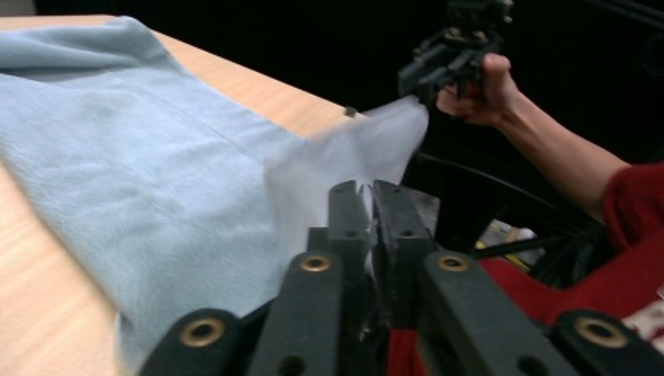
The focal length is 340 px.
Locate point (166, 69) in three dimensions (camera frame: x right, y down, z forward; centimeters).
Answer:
(-25.6, -18.4, 52.4)

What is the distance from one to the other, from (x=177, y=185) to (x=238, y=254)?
3.93 inches

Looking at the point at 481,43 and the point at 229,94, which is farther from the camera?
the point at 229,94

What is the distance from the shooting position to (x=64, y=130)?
32.6 centimetres

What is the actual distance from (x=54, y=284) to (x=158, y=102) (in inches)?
11.10

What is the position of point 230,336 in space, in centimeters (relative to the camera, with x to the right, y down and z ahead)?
(-1.6, 2.4, 5.4)

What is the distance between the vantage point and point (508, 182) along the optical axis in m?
0.478

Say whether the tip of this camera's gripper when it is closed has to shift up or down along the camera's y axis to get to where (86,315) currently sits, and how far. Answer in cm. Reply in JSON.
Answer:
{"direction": "down", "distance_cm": 7.0}

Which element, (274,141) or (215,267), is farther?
(274,141)

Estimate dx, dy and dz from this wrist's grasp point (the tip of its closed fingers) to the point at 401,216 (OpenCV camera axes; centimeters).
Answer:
(0.8, 0.0, -2.7)

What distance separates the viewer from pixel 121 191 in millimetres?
289

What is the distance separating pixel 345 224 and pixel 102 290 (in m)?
0.213

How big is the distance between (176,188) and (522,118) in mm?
412

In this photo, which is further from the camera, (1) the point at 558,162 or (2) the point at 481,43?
(1) the point at 558,162

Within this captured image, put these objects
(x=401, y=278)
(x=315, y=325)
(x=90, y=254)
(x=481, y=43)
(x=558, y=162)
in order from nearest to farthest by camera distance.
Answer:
1. (x=315, y=325)
2. (x=401, y=278)
3. (x=90, y=254)
4. (x=481, y=43)
5. (x=558, y=162)

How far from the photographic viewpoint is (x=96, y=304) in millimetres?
212

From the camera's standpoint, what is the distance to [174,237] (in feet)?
0.883

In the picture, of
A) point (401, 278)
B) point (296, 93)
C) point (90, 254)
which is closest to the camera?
point (401, 278)

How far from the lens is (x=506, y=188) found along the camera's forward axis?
47.7 centimetres

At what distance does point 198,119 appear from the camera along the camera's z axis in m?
0.427

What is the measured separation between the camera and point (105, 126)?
1.164 ft

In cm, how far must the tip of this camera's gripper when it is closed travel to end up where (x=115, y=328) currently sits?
18.4

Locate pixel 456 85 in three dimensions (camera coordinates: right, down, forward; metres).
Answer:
(0.142, -0.117, 0.387)

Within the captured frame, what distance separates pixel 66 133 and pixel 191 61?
0.307 metres

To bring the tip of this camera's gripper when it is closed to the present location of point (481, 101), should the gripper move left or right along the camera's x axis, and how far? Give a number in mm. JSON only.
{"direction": "right", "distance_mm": 174}

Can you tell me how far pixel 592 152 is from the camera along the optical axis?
16.86 inches

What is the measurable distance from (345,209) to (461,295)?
0.040 metres
